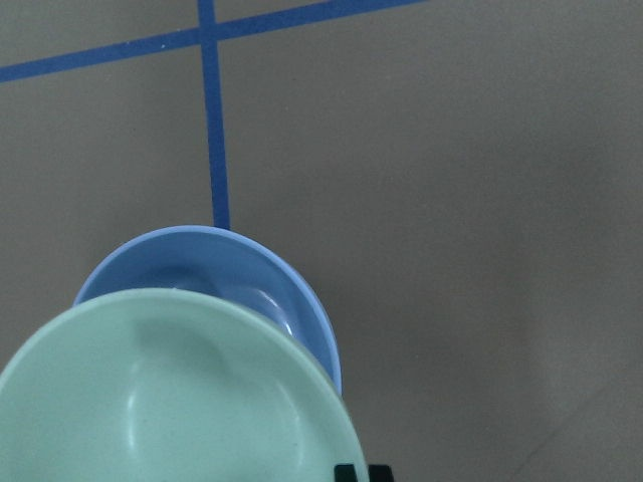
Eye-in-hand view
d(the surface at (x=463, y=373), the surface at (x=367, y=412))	5 centimetres
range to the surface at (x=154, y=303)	17 centimetres
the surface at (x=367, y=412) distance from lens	25 centimetres
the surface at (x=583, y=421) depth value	22 centimetres
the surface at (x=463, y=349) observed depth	23 centimetres
